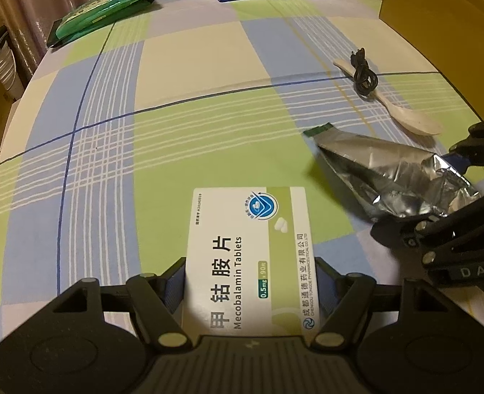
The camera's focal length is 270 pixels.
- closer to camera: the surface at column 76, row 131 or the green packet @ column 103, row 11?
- the surface at column 76, row 131
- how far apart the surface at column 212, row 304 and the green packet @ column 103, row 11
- 0.512 m
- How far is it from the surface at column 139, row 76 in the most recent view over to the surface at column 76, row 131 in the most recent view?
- 0.100 m
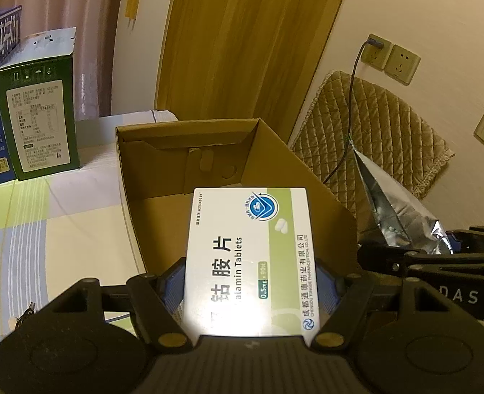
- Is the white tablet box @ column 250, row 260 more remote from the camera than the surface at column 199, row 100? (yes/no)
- no
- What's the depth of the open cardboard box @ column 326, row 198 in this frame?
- 0.304 m
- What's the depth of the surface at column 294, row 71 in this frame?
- 0.755 m
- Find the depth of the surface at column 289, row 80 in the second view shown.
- 0.773 m
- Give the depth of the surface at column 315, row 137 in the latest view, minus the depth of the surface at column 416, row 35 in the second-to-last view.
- 0.469 m
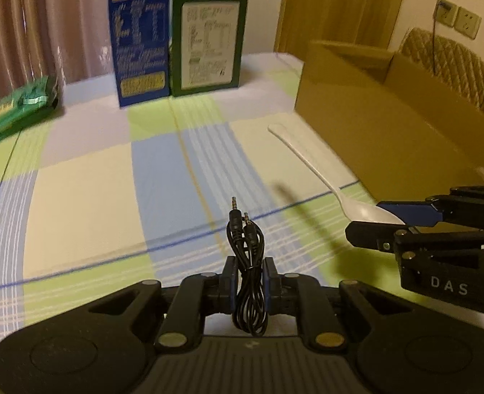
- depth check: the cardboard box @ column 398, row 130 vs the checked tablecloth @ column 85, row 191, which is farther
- the checked tablecloth
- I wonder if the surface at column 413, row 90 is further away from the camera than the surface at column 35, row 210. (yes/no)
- yes
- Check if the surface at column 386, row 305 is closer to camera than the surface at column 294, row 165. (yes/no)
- yes
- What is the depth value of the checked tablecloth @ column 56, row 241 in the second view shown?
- 0.301 m
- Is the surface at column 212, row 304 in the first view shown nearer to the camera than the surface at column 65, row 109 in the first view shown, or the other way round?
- the surface at column 212, row 304 in the first view shown
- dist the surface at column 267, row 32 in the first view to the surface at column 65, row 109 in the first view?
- 0.286 m
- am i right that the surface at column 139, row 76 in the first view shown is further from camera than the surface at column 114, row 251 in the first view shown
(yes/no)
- yes
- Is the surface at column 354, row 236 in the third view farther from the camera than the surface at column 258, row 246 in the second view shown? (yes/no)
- yes
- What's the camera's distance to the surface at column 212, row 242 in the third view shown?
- 0.258 m
